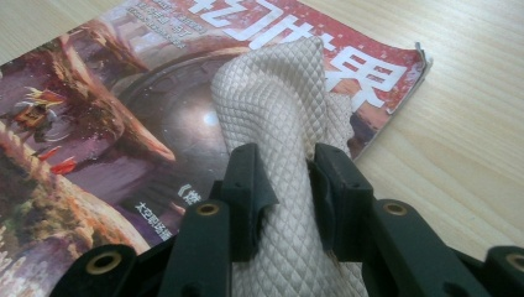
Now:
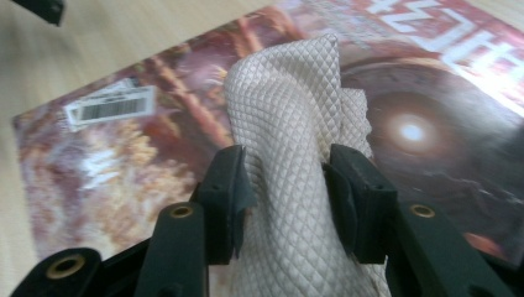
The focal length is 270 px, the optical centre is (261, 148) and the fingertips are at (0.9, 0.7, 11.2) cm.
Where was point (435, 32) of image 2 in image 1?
[248, 23]
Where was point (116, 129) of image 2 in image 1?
out of view
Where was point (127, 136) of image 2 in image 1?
out of view
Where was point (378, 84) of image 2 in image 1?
[188, 79]
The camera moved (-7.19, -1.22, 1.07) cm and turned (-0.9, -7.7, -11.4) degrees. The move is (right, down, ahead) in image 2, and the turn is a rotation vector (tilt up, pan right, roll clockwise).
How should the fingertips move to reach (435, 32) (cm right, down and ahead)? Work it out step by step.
In image 1: (248, 23)
Lens distortion: small
Corrected for the turn = (248, 23) rotated by (0.9, 7.7, 11.4) degrees = (310, 20)
Parallax in x = 310 - 435 = -125 px
Pixels from centre = 310 - 261 = 49 px
Depth = (focal length * move right - pixels from centre * move ahead) / parallax = (270 * (-7.19) - 49 * 1.07) / (-125) = (-1941.3 - 52.43) / (-125) = -1993.73 / (-125) = 15.9 cm
Right of the camera: about 10.4 cm
Down from the camera: about -6.9 cm
From the fingertips = (right, down, depth) - fingertips = (10.4, -6.9, 15.9) - (0.9, 0.7, 11.2) = (9.5, -7.6, 4.7) cm
Between the fingers? no
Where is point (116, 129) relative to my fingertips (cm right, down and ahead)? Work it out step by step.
In image 1: out of view, so can't triangulate
Depth: about 13.1 cm
Right of the camera = (x - centre x) * depth / focal length = (116 - 261) * 13.1 / 270 = -7.0 cm
Down from the camera = (y - centre y) * depth / focal length = (129 - 148) * 13.1 / 270 = -0.9 cm
From the fingertips = (right, down, depth) - fingertips = (-7.0, -0.9, 13.1) - (0.9, 0.7, 11.2) = (-7.9, -1.6, 1.9) cm
Between the fingers? no
